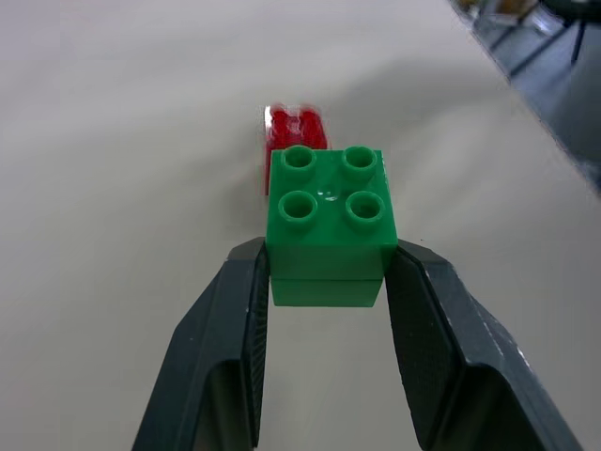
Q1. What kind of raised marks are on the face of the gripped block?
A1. Four round, hollow studs

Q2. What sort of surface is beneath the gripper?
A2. A plain, pale tabletop

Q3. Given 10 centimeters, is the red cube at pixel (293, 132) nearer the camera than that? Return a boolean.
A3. False

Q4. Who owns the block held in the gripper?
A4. I can't tell who owns it from the photo.

